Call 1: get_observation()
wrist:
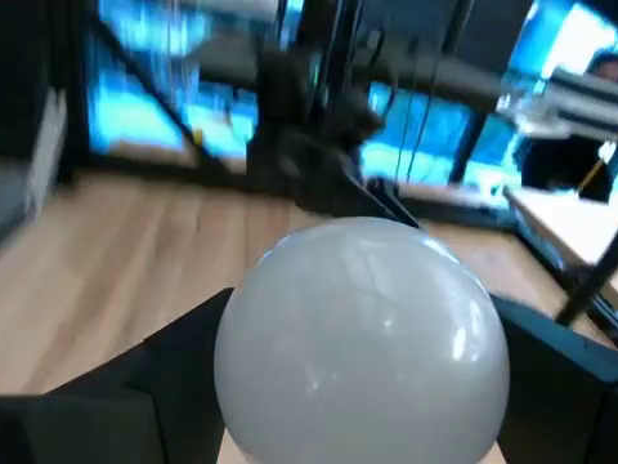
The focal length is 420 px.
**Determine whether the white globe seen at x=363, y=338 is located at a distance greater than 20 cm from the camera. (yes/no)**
no

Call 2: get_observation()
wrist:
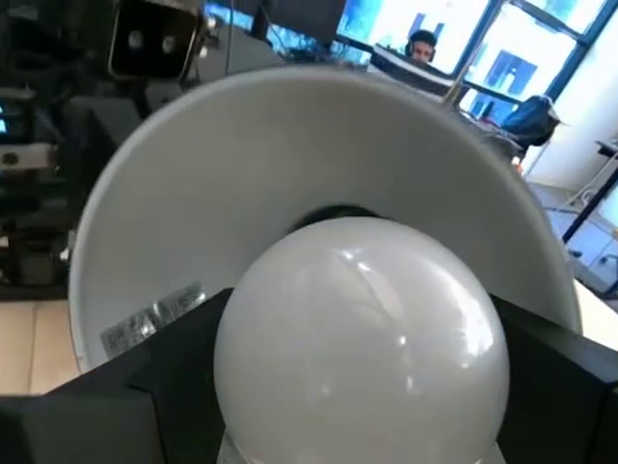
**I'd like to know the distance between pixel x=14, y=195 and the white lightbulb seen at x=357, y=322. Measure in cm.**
18.1 cm

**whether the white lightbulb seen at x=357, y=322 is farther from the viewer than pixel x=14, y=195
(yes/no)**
no

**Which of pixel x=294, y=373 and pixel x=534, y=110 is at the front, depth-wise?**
pixel x=294, y=373

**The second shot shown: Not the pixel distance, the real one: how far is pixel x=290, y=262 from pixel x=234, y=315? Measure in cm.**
1.4 cm

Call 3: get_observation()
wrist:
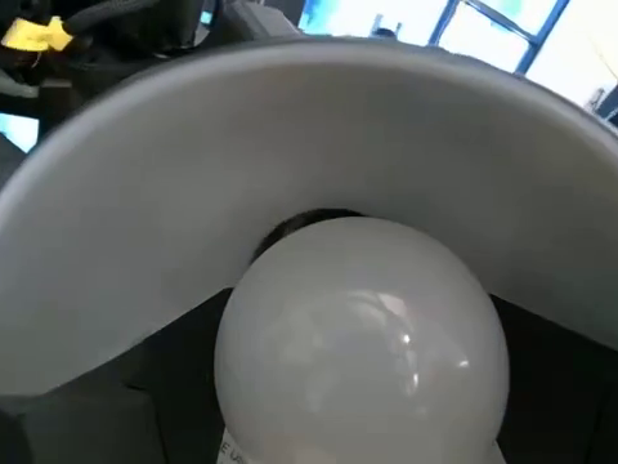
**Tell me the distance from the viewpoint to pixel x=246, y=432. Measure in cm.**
7.2 cm

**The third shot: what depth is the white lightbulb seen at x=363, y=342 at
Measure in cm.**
6.8 cm

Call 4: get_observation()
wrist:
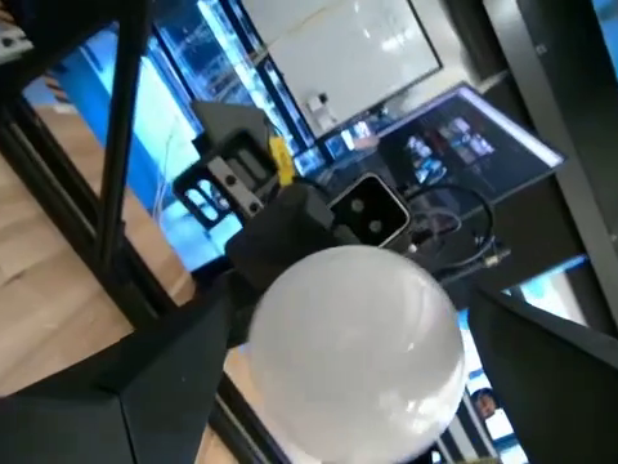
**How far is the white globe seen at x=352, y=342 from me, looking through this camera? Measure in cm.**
10.8 cm

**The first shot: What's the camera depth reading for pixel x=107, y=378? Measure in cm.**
6.2 cm

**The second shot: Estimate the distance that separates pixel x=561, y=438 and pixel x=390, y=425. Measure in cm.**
2.8 cm

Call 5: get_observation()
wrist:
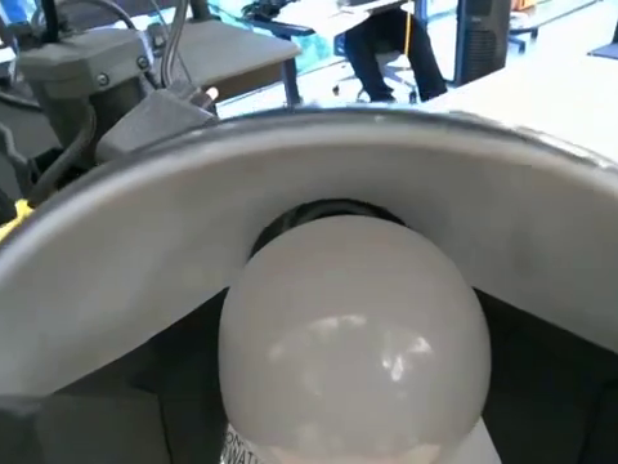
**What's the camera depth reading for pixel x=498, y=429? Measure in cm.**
8.2 cm

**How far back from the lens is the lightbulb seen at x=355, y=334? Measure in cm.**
7.1 cm

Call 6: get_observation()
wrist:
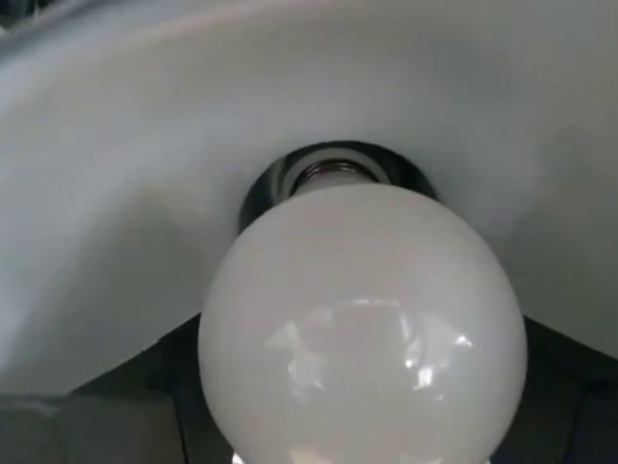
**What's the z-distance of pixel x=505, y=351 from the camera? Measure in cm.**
6.3 cm

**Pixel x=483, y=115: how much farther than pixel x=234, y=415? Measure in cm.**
2.6 cm

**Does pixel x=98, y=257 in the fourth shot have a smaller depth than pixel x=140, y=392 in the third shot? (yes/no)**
no

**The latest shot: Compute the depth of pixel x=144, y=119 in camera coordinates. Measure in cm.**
9.2 cm

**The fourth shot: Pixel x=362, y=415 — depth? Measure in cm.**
10.5 cm

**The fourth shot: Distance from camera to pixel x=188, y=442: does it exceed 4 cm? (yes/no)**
yes

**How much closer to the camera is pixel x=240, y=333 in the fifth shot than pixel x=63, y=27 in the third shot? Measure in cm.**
14.6 cm

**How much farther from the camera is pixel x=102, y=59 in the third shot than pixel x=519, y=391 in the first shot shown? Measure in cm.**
14.7 cm

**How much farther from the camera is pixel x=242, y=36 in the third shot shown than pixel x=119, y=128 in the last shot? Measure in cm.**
10.0 cm

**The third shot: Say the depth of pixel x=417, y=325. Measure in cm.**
6.8 cm

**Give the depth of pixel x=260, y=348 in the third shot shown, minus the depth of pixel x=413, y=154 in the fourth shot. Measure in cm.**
-103.8 cm

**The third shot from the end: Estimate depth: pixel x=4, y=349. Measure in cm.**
36.1 cm

